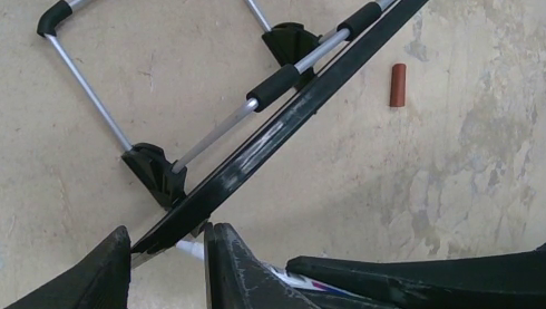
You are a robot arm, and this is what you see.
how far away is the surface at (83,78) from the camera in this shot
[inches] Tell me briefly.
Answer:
Maybe 11.5 inches.
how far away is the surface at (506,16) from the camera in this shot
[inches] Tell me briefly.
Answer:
Maybe 23.2 inches.
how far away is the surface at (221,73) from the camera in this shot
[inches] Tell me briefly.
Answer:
Maybe 14.0 inches.
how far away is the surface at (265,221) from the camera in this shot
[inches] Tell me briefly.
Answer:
Maybe 14.6 inches.
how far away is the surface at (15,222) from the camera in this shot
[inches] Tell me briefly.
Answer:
Maybe 10.3 inches.
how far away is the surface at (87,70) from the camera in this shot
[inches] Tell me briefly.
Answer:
Maybe 11.6 inches.
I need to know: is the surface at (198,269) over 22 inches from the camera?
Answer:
no
